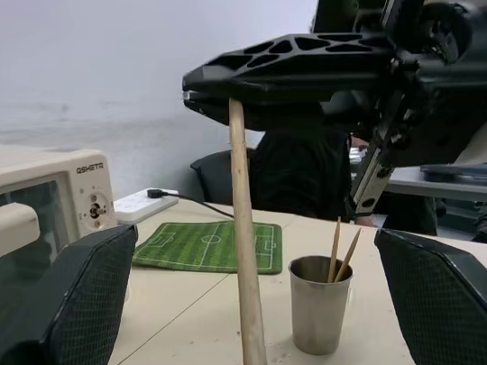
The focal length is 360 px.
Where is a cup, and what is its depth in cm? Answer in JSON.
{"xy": [321, 304], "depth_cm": 33.0}
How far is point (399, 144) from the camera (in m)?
0.12
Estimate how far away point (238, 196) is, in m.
0.10
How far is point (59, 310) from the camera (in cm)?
6.0
